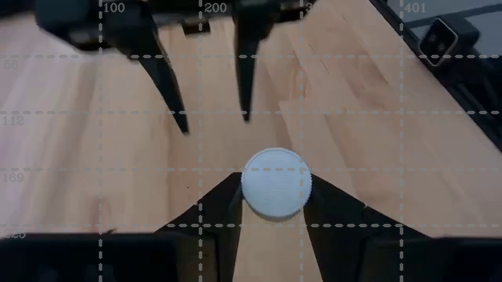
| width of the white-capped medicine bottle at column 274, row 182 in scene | 27 millimeters. |
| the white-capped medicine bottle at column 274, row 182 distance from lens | 94 millimeters. |
